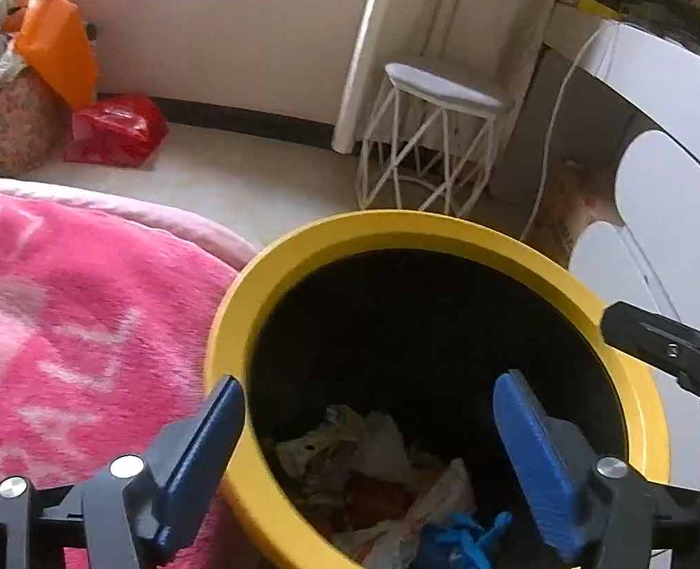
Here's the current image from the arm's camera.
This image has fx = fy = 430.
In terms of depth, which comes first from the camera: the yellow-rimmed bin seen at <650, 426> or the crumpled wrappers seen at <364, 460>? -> the yellow-rimmed bin
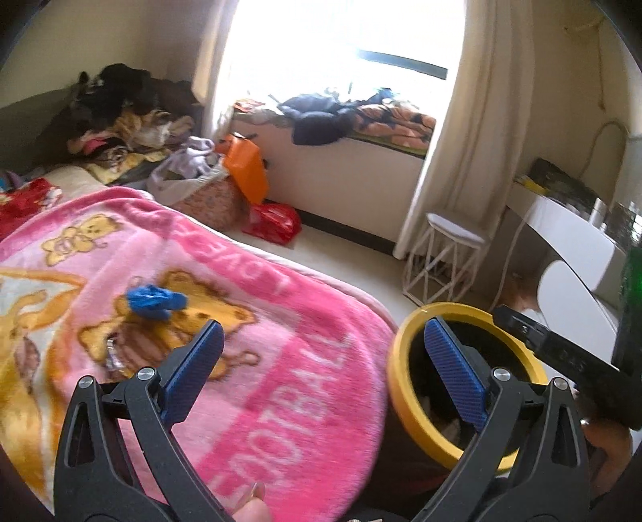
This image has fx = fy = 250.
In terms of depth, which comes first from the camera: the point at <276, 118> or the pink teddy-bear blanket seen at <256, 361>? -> the pink teddy-bear blanket seen at <256, 361>
